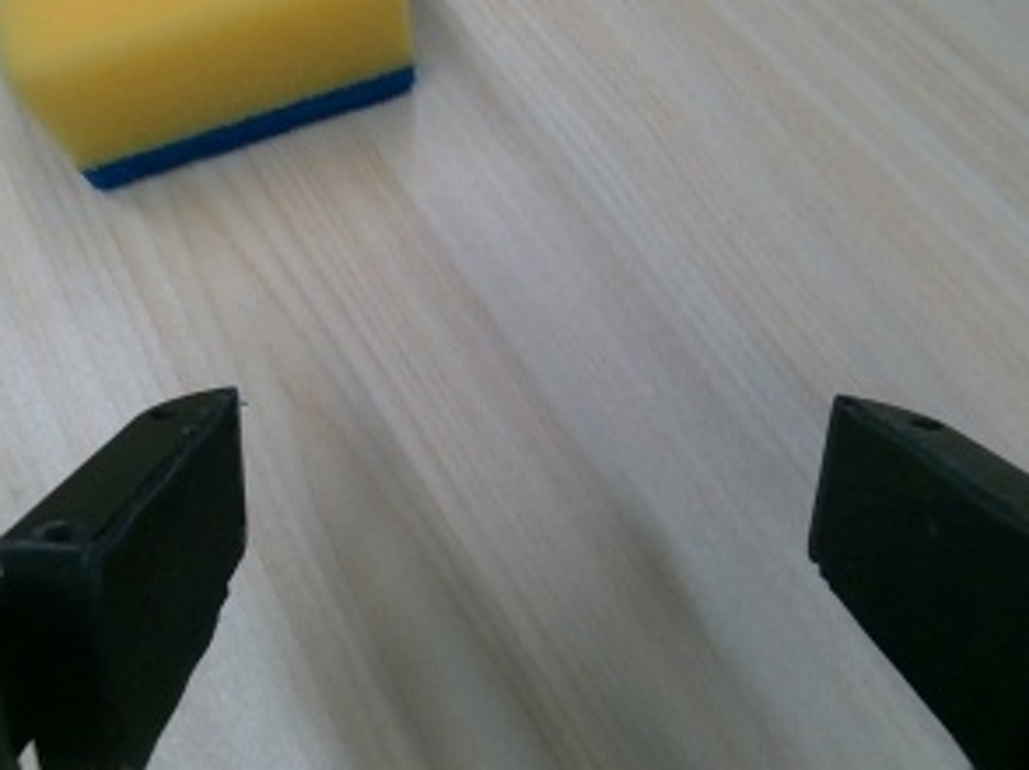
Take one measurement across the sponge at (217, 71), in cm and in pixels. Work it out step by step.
True span ~ 7.1 cm
Edge pixels: (5, 71), (411, 71)
Span in the image = 411 - 5 = 406 px
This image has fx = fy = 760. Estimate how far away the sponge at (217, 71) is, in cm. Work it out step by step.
Depth = focal length * true span / span in the image = 760 * 7.1 / 406 = 13.3 cm
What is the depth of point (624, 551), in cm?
13.1
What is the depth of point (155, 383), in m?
0.141
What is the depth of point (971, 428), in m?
0.136
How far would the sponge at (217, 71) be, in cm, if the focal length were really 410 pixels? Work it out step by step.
Depth = focal length * true span / span in the image = 410 * 7.1 / 406 = 7.2 cm
